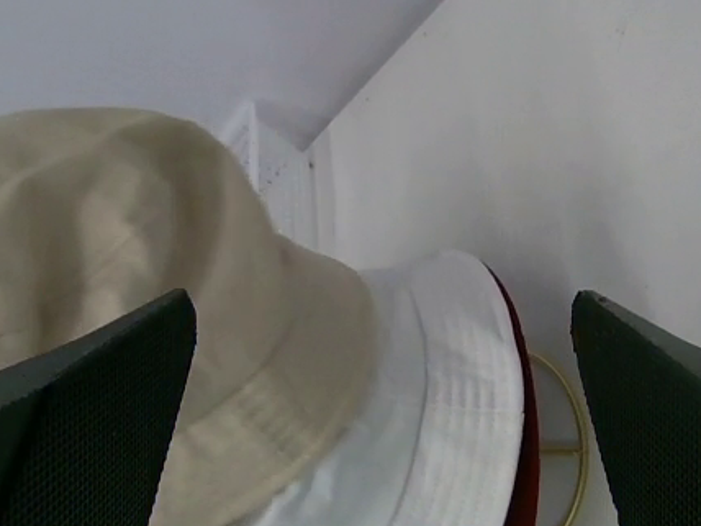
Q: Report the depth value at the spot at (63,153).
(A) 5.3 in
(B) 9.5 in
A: (B) 9.5 in
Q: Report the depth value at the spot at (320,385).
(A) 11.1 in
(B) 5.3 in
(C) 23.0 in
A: (A) 11.1 in
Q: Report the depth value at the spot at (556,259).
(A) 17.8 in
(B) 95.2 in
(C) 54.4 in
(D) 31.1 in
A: (A) 17.8 in
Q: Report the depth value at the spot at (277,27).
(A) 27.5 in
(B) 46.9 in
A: (A) 27.5 in
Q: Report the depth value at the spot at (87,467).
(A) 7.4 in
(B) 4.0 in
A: (B) 4.0 in
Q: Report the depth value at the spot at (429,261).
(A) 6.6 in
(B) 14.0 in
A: (B) 14.0 in
